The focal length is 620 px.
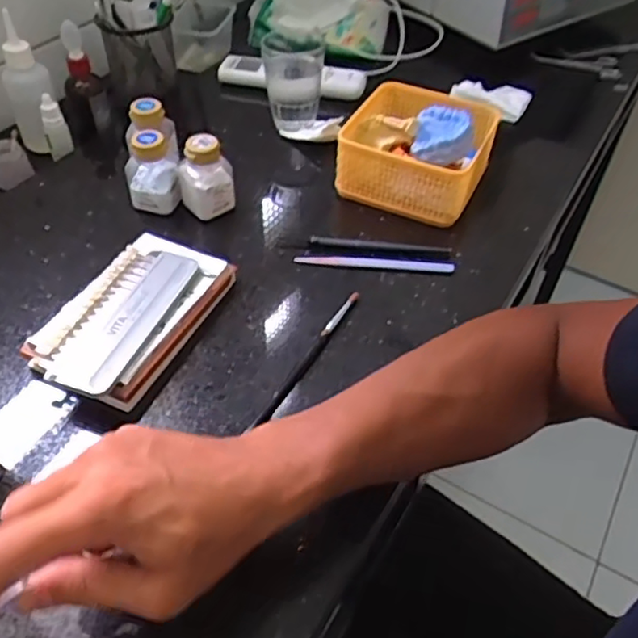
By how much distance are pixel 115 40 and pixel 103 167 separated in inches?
5.61

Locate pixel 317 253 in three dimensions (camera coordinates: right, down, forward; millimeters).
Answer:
(-1, -60, 567)

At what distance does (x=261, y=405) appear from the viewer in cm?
45.7

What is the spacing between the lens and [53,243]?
1.864 feet

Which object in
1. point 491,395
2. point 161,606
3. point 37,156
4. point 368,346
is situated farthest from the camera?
point 37,156

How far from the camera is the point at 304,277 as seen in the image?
0.553 m

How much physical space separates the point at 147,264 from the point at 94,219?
0.366 ft

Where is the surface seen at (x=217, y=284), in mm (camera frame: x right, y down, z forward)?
(-85, -29, 521)

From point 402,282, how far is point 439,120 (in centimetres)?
17.5

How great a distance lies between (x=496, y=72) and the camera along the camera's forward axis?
911 millimetres

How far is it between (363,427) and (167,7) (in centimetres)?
59.6

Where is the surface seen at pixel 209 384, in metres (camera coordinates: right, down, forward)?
(-0.083, 0.050, 0.472)

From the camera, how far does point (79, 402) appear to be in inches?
17.75

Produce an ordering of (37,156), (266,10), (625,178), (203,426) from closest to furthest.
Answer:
(203,426) → (37,156) → (625,178) → (266,10)

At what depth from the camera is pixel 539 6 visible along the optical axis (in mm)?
878

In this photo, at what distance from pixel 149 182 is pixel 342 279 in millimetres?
204

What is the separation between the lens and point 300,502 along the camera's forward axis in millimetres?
335

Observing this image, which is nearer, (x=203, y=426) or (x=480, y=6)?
(x=203, y=426)

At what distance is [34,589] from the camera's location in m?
0.300

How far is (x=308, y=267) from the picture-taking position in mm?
561

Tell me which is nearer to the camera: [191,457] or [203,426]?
[191,457]

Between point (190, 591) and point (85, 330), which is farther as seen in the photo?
point (85, 330)

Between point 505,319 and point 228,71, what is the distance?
0.519m
